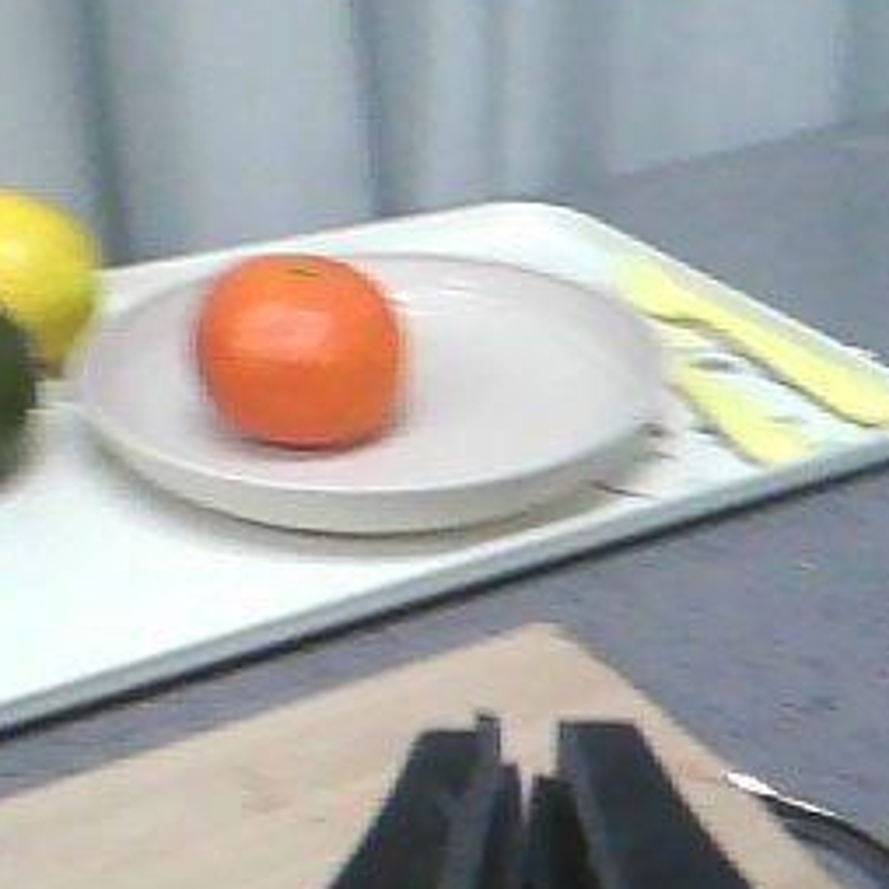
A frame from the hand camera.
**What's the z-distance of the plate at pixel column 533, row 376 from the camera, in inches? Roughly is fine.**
That's 25 in.

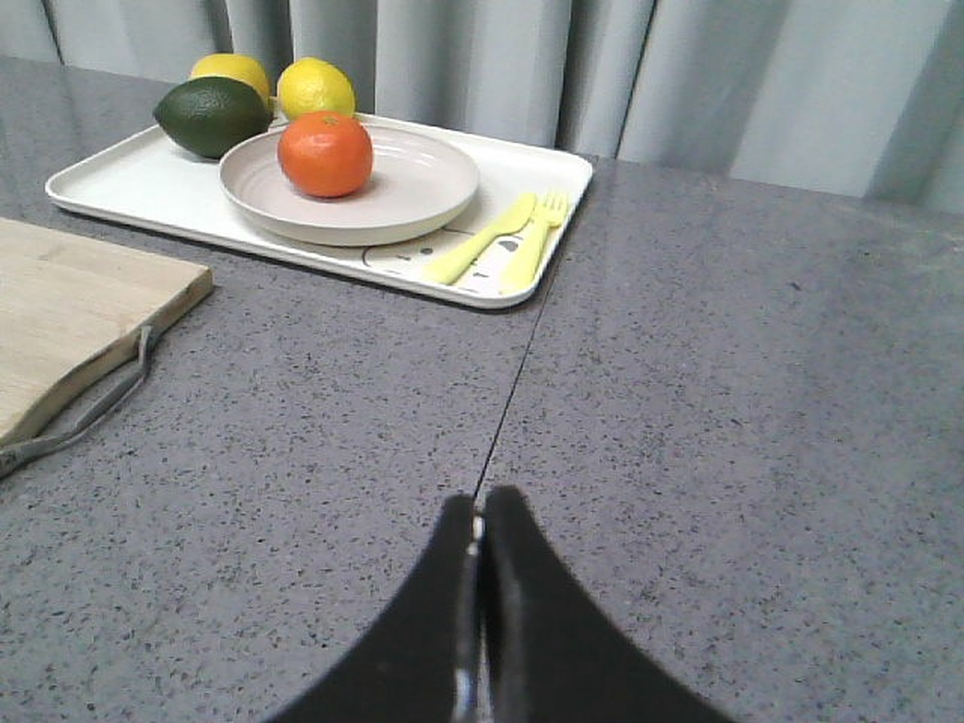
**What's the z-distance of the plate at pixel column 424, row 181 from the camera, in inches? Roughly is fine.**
That's 25 in.

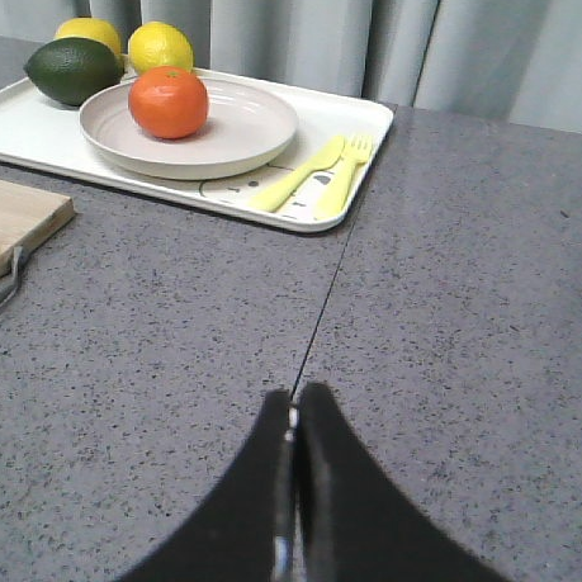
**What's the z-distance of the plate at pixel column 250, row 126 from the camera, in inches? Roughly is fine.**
That's 25 in.

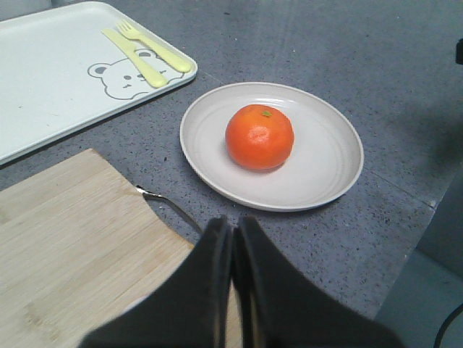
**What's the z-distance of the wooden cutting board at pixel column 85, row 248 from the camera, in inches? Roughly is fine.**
That's 11 in.

